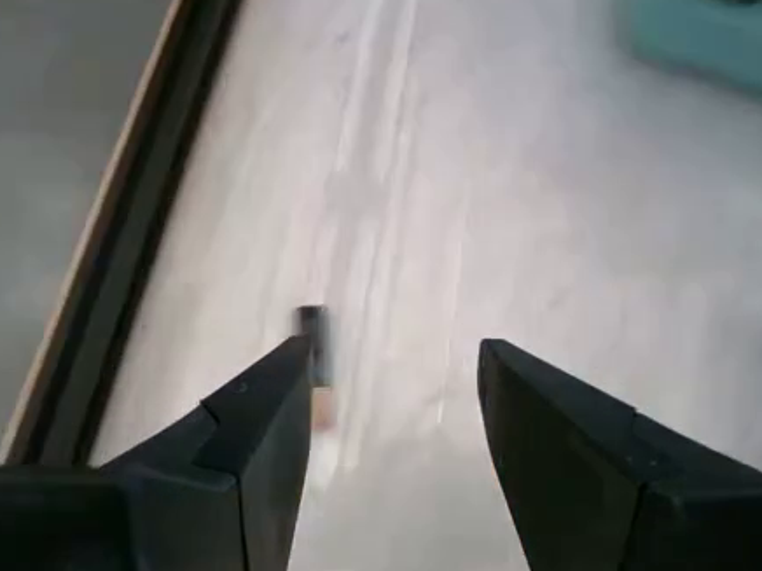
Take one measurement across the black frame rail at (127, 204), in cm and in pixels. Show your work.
Actual size: about 2.6 cm
Edge pixels: (102, 196), (165, 218)
Apparent size = sqrt((165 - 102)^2 + (218 - 196)^2) = 67 px
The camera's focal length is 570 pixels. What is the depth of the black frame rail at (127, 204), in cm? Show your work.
Distance = focal length * actual size / apparent size = 570 * 2.6 / 67 = 22.1 cm
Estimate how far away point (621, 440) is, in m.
0.065
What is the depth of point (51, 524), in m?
0.036
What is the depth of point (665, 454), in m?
0.062
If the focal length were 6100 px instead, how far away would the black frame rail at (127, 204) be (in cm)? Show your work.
Distance = focal length * actual size / apparent size = 6100 * 2.6 / 67 = 236.7 cm
